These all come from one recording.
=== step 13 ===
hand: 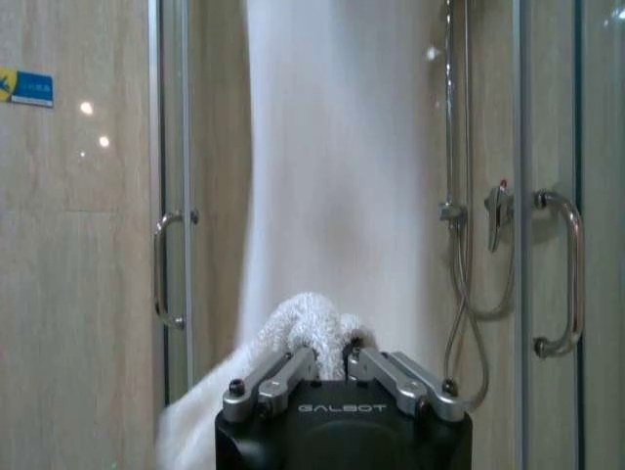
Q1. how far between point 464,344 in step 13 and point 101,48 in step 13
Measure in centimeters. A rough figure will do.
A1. 123 centimeters

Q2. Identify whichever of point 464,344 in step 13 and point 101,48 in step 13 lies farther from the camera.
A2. point 464,344 in step 13

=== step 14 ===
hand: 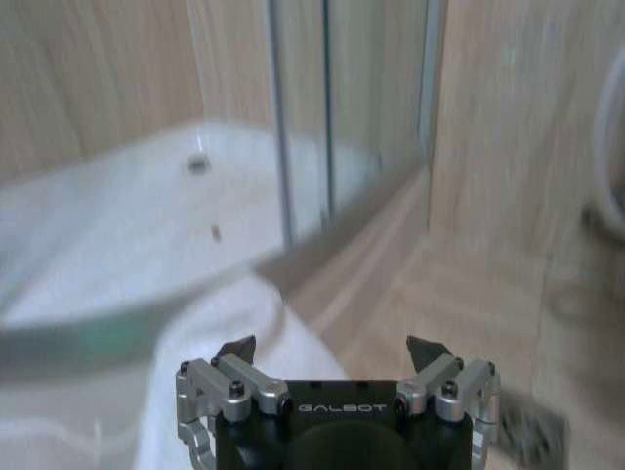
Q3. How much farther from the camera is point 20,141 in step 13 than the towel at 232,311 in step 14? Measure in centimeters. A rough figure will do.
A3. 43 centimeters

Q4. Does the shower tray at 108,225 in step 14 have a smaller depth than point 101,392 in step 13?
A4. yes

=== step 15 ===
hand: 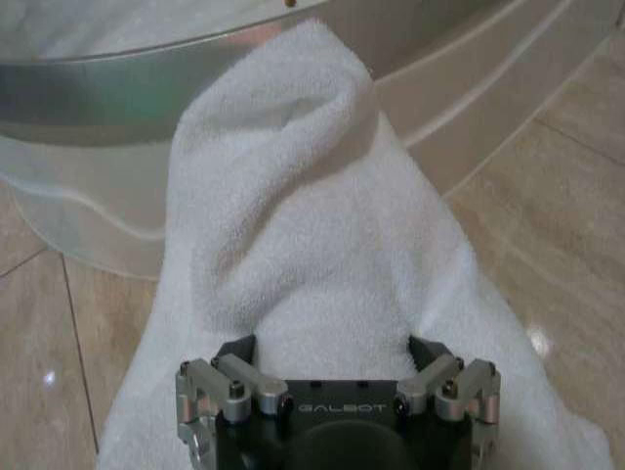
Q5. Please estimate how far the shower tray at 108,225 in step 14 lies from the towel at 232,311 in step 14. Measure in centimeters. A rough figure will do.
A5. 50 centimeters

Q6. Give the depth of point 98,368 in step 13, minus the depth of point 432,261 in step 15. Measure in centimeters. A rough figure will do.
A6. 65 centimeters

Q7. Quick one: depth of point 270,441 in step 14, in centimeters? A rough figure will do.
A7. 11 centimeters

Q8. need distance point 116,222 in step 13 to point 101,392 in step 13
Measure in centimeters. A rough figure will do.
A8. 35 centimeters

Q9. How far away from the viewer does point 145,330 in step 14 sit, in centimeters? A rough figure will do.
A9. 37 centimeters

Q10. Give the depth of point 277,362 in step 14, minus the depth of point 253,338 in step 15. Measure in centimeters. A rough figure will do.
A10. 14 centimeters

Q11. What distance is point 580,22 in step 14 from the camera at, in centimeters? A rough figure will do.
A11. 55 centimeters

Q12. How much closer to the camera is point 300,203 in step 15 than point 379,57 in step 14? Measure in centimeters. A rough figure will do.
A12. 57 centimeters

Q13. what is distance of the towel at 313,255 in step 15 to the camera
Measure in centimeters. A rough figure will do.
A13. 19 centimeters

